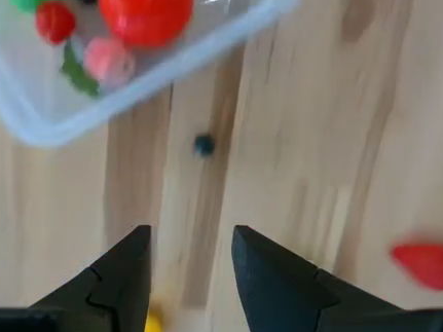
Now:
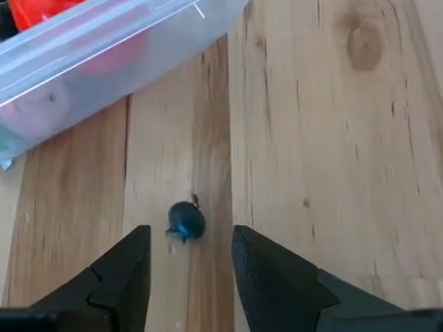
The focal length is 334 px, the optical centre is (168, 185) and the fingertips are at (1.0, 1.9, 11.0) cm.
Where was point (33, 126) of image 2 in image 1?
[115, 83]
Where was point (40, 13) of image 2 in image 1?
[118, 12]
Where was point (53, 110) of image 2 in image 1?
[125, 76]
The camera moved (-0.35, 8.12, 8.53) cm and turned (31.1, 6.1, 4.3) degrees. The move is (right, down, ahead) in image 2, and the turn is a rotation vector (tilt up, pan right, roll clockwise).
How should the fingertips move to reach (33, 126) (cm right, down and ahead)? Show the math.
Match in image 1: (115, 83)
Lens distortion: small
Corrected for the turn = (115, 83) rotated by (-31.1, -6.1, -4.3) degrees = (77, 275)
Parallax in y = 275 - 126 = 149 px
Pixels from centre = 275 - 185 = 90 px
Depth = (focal length * move down - pixels from centre * move ahead) / parallax = (334 * 8.12 - 90 * 8.53) / 149 = (2712.08 - 767.7) / 149 = 1944.38 / 149 = 13.0 cm
Right of the camera = (x - centre x) * depth / focal length = (33 - 168) * 13.0 / 334 = -5.3 cm
Down from the camera = (y - centre y) * depth / focal length = (126 - 185) * 13.0 / 334 = -2.3 cm
From the fingertips = (right, down, depth) - fingertips = (-5.3, -2.3, 13.0) - (1.0, 1.9, 11.0) = (-6.3, -4.2, 2.0) cm
If I closed now, would that point be between the fingertips? no
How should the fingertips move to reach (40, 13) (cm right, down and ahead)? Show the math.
Match in image 1: (118, 12)
Lens distortion: small
Corrected for the turn = (118, 12) rotated by (-31.1, -6.1, -4.3) degrees = (82, 210)
Parallax in y = 210 - 13 = 197 px
Pixels from centre = 210 - 185 = 25 px
Depth = (focal length * move down - pixels from centre * move ahead) / parallax = (334 * 8.12 - 25 * 8.53) / 197 = (2712.08 - 213.25) / 197 = 2498.83 / 197 = 12.7 cm
Right of the camera = (x - centre x) * depth / focal length = (40 - 168) * 12.7 / 334 = -4.9 cm
Down from the camera = (y - centre y) * depth / focal length = (13 - 185) * 12.7 / 334 = -6.5 cm
From the fingertips = (right, down, depth) - fingertips = (-4.9, -6.5, 12.7) - (1.0, 1.9, 11.0) = (-5.9, -8.4, 1.7) cm
If I closed now, would that point be between the fingertips? no
